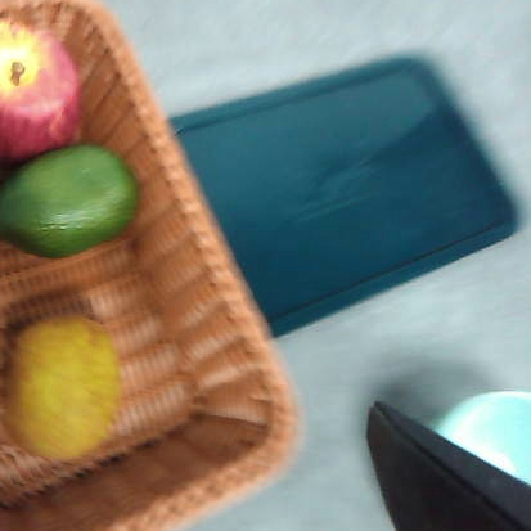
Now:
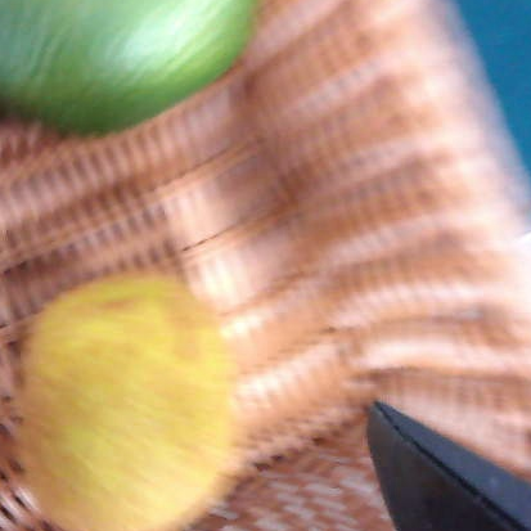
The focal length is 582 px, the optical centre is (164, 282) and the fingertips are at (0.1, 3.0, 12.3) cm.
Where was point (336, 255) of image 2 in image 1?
[180, 326]
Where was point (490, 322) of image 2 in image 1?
[245, 343]
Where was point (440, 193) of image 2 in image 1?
[219, 283]
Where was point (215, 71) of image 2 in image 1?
[115, 230]
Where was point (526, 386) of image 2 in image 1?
[262, 375]
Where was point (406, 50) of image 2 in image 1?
[200, 221]
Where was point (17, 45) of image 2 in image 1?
[26, 212]
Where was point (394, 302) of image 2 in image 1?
[207, 347]
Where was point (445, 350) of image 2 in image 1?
[230, 368]
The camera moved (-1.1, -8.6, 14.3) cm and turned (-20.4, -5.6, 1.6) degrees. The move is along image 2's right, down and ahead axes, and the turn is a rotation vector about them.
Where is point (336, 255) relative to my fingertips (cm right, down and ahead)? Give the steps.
Match in image 1: (180, 326)
Lens distortion: small
Corrected for the turn = (180, 326) rotated by (20.4, 5.6, -1.6) degrees = (238, 112)
Shift in y = 112 - 255 = -143 px
Pixels from centre = 112 - 282 = -170 px
Depth = (focal length · move down - pixels from centre · move ahead) / shift = (582 · (-8.6) - (-170) · 14.3) / (-143) = (-5005.2 - (-2431)) / (-143) = -2574.2 / (-143) = 18.0 cm
Right of the camera = (x - centre x) · depth / focal length = (336 - 164) · 18.0 / 582 = 5.3 cm
Down from the camera = (y - centre y) · depth / focal length = (255 - 282) · 18.0 / 582 = -0.8 cm
From the fingertips = (right, down, depth) - fingertips = (5.3, -0.8, 18.0) - (0.1, 3.0, 12.3) = (5.2, -3.8, 5.7) cm
Is that point where the fingertips would close? no
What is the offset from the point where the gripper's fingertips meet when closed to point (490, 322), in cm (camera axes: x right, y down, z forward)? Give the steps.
Match in image 1: (245, 343)
Lens distortion: small
Corrected for the turn = (245, 343) rotated by (20.4, 5.6, -1.6) degrees = (306, 128)
Shift in y = 128 - 322 = -194 px
Pixels from centre = 128 - 282 = -154 px
Depth = (focal length · move down - pixels from centre · move ahead) / shift = (582 · (-8.6) - (-154) · 14.3) / (-194) = (-5005.2 - (-2202.2)) / (-194) = -2803 / (-194) = 14.4 cm
Right of the camera = (x - centre x) · depth / focal length = (490 - 164) · 14.4 / 582 = 8.1 cm
Down from the camera = (y - centre y) · depth / focal length = (322 - 282) · 14.4 / 582 = 1.0 cm
From the fingertips = (right, down, depth) - fingertips = (8.1, 1.0, 14.4) - (0.1, 3.0, 12.3) = (8.0, -2.0, 2.1) cm
Is that point where the fingertips would close? no
